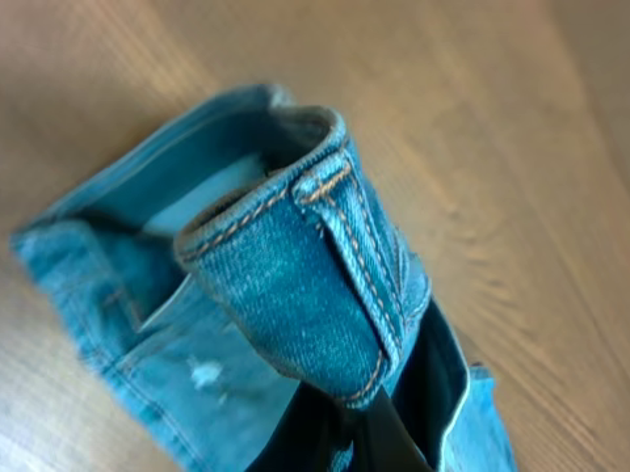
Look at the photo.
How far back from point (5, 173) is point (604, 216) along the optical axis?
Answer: 248 mm
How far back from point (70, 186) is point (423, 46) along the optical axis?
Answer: 112 mm
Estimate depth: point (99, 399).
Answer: 281 mm
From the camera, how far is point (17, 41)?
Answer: 260 mm
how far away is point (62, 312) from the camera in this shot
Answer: 272 mm
